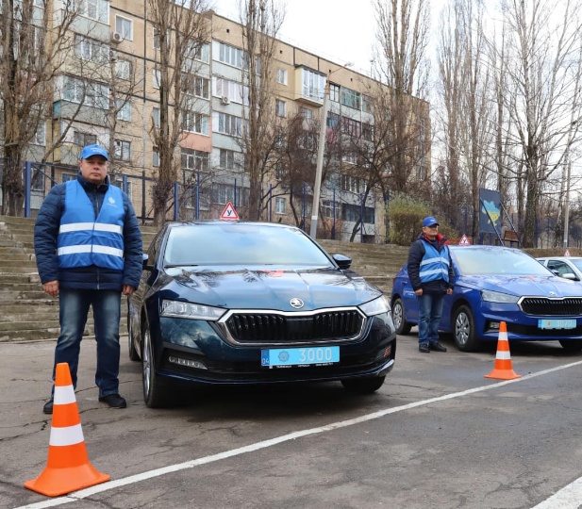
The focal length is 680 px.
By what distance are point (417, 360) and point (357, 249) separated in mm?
17394

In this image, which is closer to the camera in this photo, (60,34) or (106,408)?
(106,408)

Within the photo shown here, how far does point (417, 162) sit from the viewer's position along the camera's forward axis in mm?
36094

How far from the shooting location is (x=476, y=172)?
39.1 m

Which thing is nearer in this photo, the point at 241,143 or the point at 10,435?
the point at 10,435

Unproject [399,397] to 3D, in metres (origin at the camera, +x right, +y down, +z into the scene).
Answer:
(0.92, 1.21, 5.77)

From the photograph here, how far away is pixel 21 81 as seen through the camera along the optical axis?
20844 millimetres

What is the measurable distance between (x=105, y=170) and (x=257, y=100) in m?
27.2

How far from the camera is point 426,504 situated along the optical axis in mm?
3104

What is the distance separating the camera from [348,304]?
506 centimetres

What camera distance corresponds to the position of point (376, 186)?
3828 centimetres

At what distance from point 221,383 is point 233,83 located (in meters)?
44.7

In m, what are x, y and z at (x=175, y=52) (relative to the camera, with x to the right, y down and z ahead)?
(-4.49, -7.90, 26.67)

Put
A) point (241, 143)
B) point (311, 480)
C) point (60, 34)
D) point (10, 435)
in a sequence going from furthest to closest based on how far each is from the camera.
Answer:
point (241, 143) → point (60, 34) → point (10, 435) → point (311, 480)

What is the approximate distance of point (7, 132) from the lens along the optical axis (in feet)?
68.3

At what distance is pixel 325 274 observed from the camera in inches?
224

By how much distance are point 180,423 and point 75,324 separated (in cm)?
119

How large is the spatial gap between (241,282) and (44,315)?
746 centimetres

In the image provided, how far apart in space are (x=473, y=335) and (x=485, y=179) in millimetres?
33292

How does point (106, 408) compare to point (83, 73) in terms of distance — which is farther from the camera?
point (83, 73)

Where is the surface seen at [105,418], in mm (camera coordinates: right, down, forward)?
(-1380, 1222, 5070)

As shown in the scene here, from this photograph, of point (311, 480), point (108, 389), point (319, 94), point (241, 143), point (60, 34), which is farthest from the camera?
point (319, 94)

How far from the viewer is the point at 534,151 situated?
1133 inches
